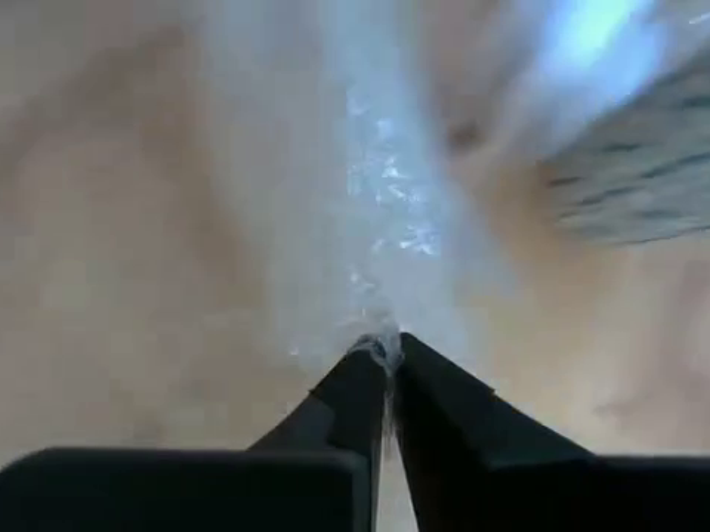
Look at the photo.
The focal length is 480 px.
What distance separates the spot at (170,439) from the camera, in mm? 164 millimeters.
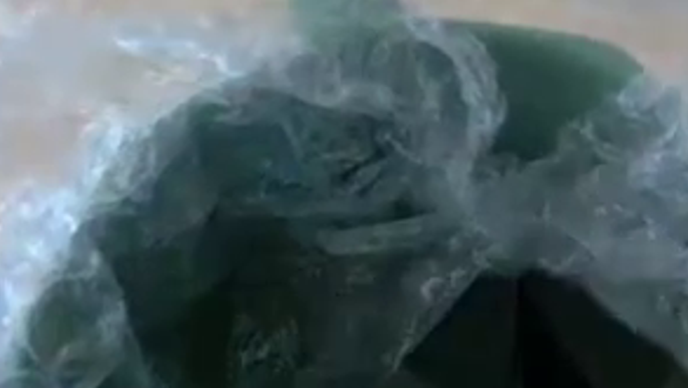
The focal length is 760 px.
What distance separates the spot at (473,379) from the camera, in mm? 70 millimeters.
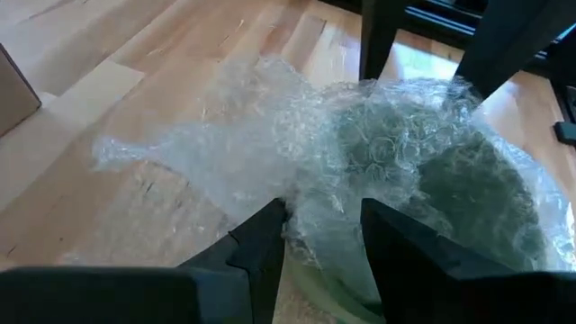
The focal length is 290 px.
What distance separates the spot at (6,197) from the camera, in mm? 172 millimeters.
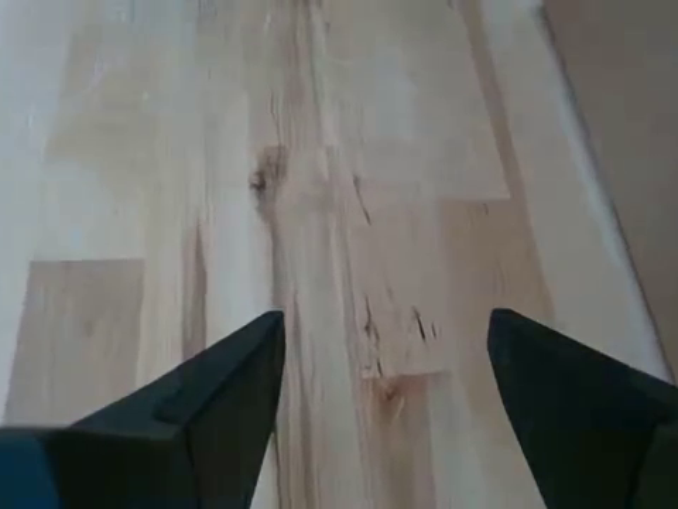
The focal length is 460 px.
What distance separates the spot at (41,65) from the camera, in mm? 213 millimeters.
